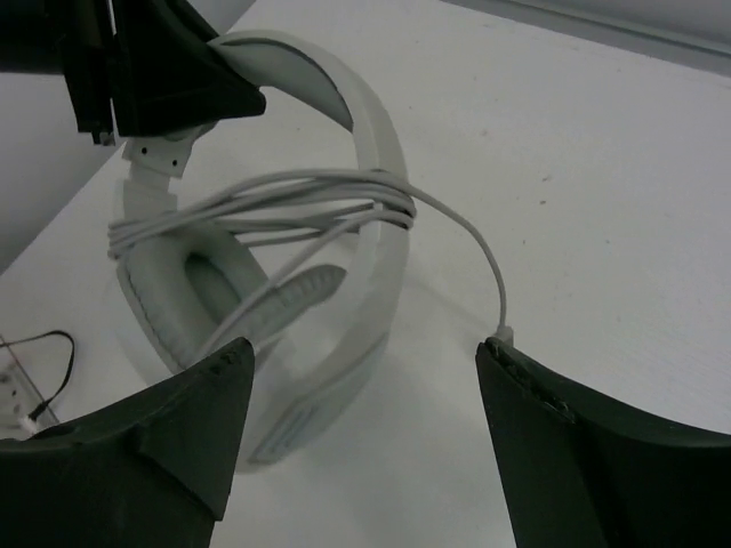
I need to center on the padded ear cup near (184, 276). Shift left or right? Format: JSON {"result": "left"}
What's the approach distance from the fingertips to the padded ear cup near (184, 276) (millimetres)? Format: JSON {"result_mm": 75}
